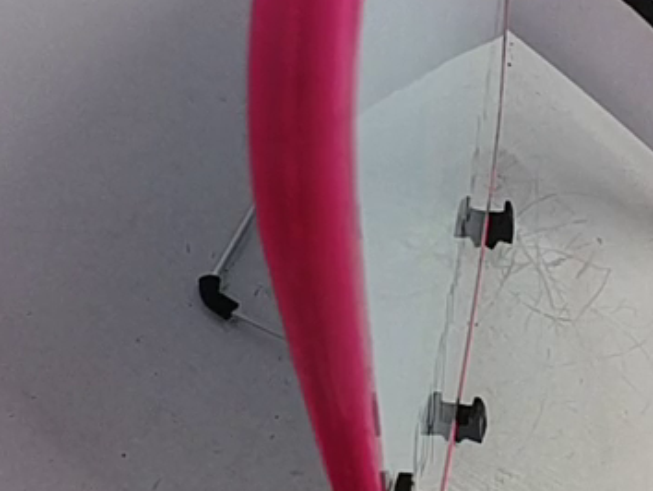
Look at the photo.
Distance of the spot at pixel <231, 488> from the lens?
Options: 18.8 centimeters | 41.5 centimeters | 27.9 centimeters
27.9 centimeters
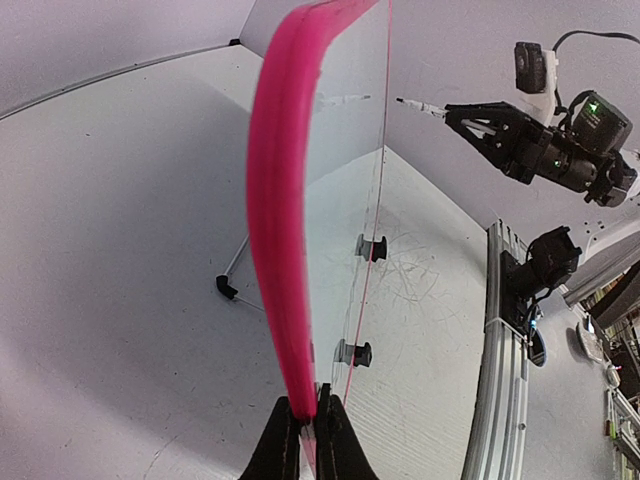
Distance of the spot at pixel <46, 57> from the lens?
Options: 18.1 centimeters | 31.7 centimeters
31.7 centimeters
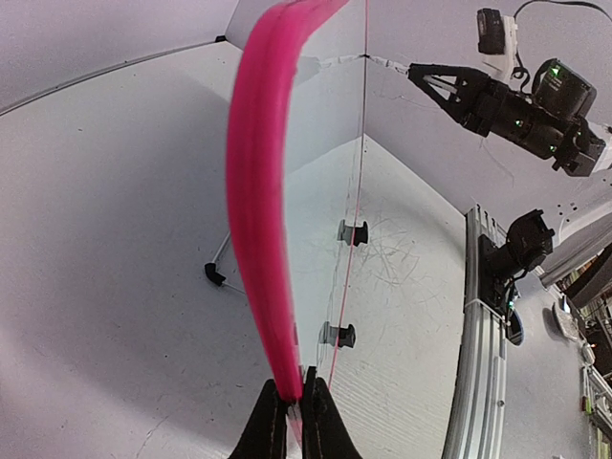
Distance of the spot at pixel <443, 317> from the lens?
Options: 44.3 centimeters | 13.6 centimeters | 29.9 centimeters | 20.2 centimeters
44.3 centimeters
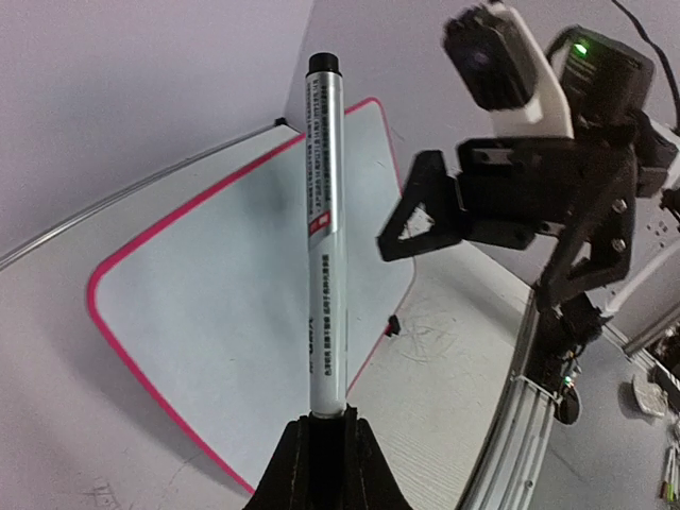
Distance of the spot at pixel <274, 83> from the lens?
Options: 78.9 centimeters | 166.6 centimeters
78.9 centimeters
